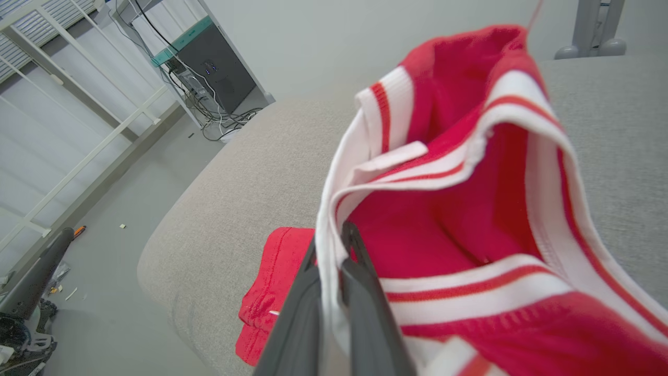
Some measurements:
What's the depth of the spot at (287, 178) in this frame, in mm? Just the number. 382
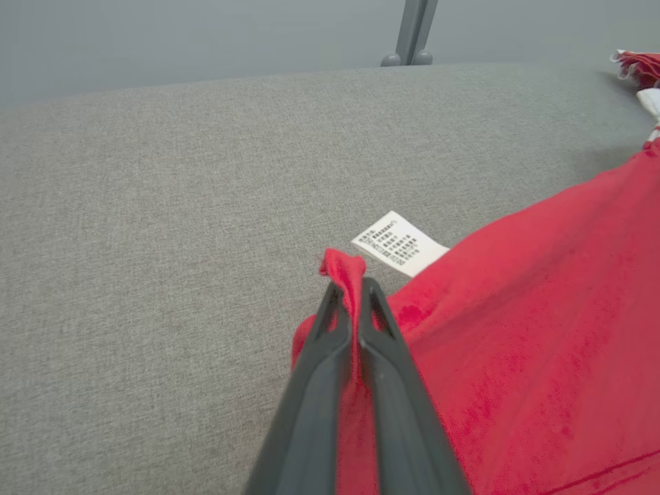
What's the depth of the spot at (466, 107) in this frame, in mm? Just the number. 310
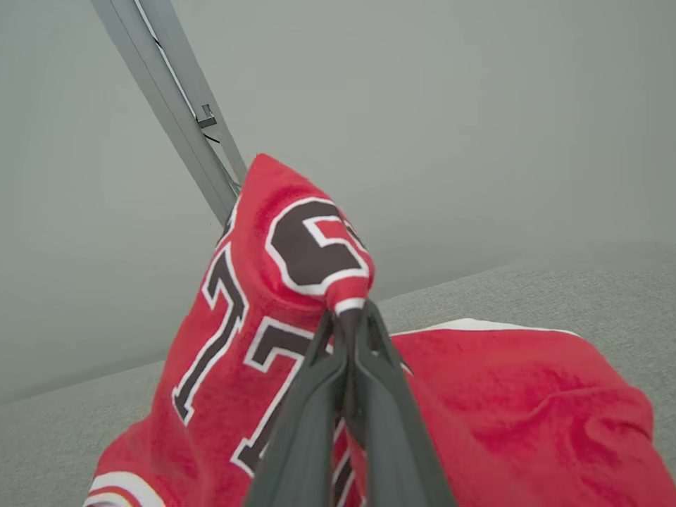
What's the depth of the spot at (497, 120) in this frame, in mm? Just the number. 455
